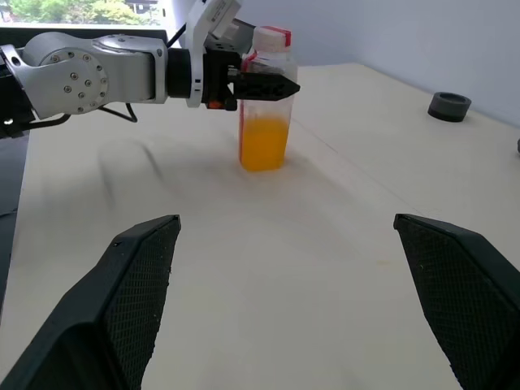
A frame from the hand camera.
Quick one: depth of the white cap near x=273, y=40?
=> Looks like 316mm.
